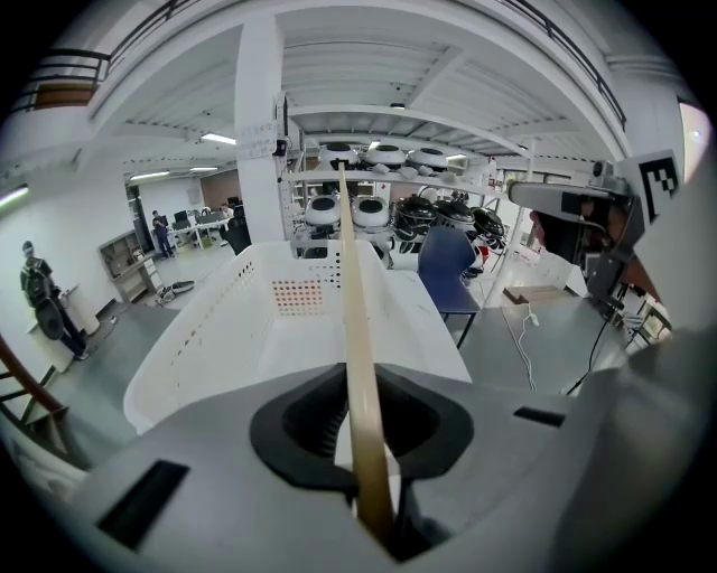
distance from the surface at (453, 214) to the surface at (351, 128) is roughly 110 centimeters
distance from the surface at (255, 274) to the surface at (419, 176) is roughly 108 centimeters
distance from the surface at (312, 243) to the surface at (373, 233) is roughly 91 centimeters
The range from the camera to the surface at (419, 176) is 92 centimeters.
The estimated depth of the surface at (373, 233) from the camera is 119 centimeters.
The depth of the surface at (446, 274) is 122 centimeters.
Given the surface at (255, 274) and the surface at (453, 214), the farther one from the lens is the surface at (453, 214).
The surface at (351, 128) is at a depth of 110 centimeters.
